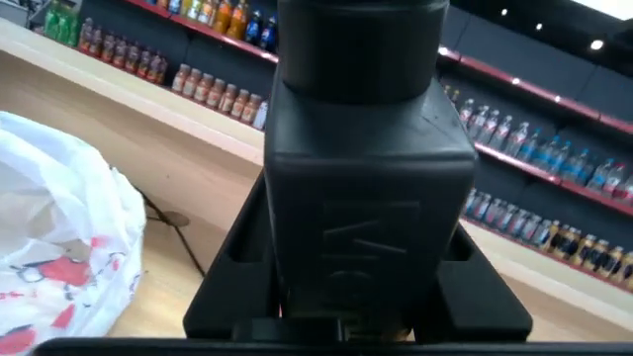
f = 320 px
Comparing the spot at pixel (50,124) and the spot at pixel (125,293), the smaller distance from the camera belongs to the spot at pixel (125,293).
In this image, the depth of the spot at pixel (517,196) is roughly 189 cm.
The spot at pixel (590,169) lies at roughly 184 cm from the camera.
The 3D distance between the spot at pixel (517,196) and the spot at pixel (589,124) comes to 56 cm.
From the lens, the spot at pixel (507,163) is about 186 cm away.
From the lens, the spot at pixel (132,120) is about 53 cm away.
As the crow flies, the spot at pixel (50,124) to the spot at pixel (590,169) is 241 cm.
